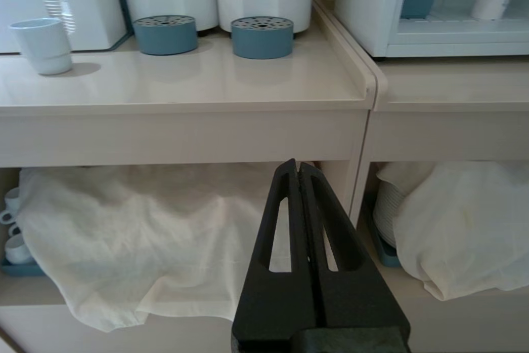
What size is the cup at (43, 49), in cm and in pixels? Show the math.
Actual size ≈ 9.6 cm
Opposite edges: (34, 19), (52, 74)
Size in pixels = √((52 − 34)² + (74 − 19)²) = 58 px
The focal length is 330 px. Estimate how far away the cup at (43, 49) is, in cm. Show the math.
Depth = focal length × actual size / size in pixels = 330 × 9.6 / 58 = 54.6 cm
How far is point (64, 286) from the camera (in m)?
0.753
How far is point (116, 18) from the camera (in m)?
0.693
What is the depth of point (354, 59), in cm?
51.8
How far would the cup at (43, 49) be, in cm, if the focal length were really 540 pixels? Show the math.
Depth = focal length × actual size / size in pixels = 540 × 9.6 / 58 = 89.4 cm
